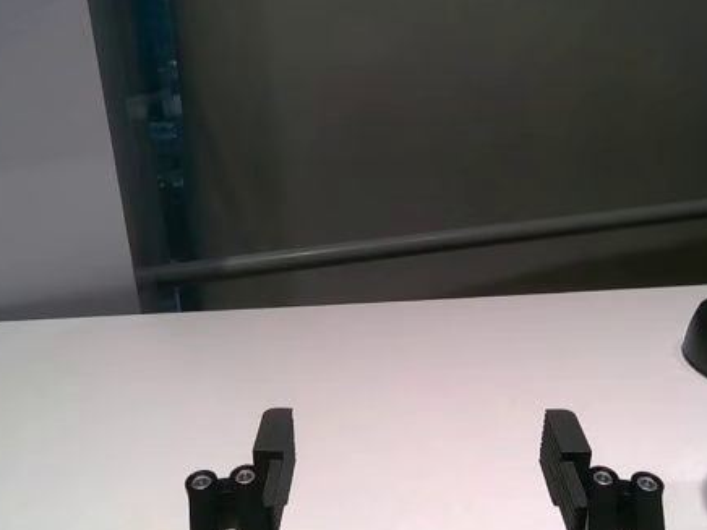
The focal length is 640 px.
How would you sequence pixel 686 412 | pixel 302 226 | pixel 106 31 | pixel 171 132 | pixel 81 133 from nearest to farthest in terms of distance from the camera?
pixel 686 412
pixel 81 133
pixel 106 31
pixel 171 132
pixel 302 226

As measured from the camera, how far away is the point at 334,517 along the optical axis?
274 millimetres

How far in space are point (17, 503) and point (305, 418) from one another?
5.44 inches

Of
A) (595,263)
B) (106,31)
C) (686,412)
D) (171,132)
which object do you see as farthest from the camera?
(595,263)

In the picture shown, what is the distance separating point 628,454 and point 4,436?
1.046ft

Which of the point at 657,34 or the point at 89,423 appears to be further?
the point at 657,34

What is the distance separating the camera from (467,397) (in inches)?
13.96

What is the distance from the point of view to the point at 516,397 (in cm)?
35.2

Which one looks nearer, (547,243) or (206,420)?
(206,420)

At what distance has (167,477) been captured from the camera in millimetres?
305

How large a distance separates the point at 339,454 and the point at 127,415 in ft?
0.409

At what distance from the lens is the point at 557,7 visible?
32.46 inches

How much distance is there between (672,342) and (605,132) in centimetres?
57.9

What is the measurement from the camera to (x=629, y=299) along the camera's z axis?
462 mm

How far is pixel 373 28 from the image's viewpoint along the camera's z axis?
2.633 ft

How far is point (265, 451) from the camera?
0.148 meters

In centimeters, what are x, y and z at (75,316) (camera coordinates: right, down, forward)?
(-21.3, 4.0, 49.8)

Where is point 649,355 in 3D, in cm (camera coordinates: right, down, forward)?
(18.5, 5.7, 38.7)

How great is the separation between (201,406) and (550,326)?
234 mm

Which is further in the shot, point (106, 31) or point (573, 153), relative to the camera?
point (573, 153)

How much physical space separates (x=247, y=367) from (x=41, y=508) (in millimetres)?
139

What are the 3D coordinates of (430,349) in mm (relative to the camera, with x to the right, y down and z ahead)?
(50, 54, 409)

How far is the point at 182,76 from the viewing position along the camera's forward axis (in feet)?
2.613
